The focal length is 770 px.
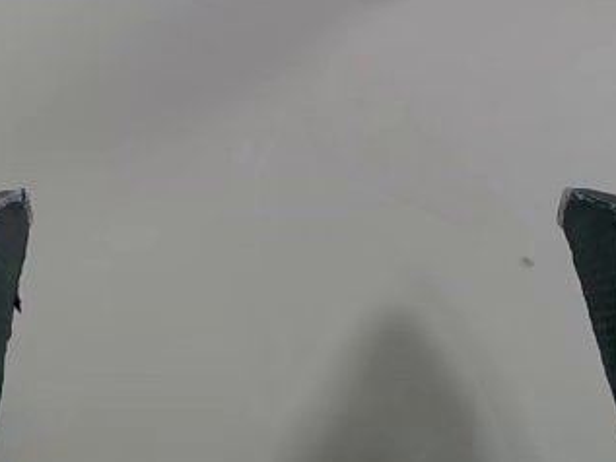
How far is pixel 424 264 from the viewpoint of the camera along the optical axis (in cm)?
13.1

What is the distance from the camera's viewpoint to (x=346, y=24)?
0.176m

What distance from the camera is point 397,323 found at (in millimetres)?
124

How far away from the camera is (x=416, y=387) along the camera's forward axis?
11.8 cm

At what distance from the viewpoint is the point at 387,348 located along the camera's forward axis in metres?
0.122

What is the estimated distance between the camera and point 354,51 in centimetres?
16.9

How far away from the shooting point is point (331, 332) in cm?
12.3

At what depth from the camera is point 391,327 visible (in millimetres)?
124

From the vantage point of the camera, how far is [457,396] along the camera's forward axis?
11.7cm
